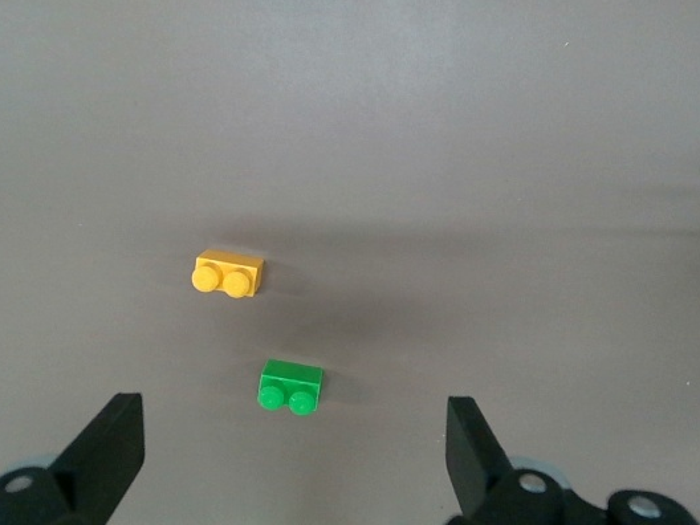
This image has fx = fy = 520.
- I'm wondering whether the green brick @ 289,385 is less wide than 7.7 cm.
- yes
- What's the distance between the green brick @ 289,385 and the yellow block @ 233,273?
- 13.2 cm
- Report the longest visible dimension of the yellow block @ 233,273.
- 6.5 cm
